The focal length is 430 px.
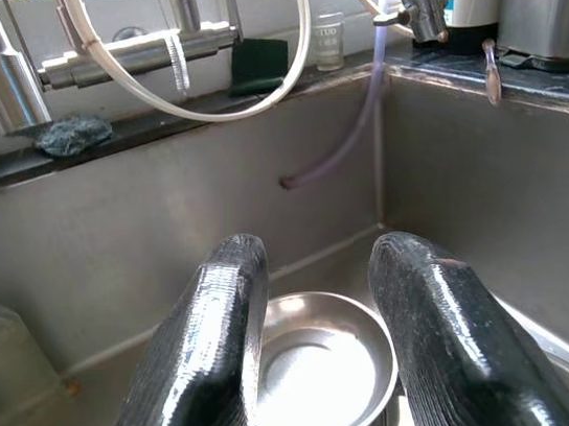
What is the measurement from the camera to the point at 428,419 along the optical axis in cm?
6.8

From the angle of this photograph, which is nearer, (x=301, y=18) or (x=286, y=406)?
(x=286, y=406)

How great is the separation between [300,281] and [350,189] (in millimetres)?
137

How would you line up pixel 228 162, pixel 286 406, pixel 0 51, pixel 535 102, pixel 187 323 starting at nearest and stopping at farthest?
pixel 187 323
pixel 0 51
pixel 535 102
pixel 286 406
pixel 228 162

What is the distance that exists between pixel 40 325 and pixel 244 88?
1.056 feet

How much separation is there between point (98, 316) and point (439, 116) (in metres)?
0.42

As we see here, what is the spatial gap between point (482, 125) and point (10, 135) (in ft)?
1.23

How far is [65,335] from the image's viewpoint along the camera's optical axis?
44.0 centimetres

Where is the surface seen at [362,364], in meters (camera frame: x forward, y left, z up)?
(0.415, -0.078, -0.152)

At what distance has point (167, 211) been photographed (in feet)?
1.45

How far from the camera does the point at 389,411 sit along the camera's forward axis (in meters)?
0.38

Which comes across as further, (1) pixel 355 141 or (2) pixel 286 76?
(1) pixel 355 141

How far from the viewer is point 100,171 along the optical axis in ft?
1.29

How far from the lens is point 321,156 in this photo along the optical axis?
508 mm

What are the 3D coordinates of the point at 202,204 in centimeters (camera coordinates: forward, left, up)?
(45.7, 8.9, 0.9)

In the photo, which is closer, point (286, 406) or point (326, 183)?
point (286, 406)

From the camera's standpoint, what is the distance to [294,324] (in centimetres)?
46.6

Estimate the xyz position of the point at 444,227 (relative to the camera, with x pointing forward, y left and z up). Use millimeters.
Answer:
(487, -187, -17)

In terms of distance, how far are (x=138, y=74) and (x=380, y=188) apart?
0.33 metres

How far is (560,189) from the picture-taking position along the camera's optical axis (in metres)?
0.35

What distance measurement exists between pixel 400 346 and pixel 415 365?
0.033 ft

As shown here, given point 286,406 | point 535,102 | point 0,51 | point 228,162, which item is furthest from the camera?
point 228,162

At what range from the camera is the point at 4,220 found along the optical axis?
0.37 meters
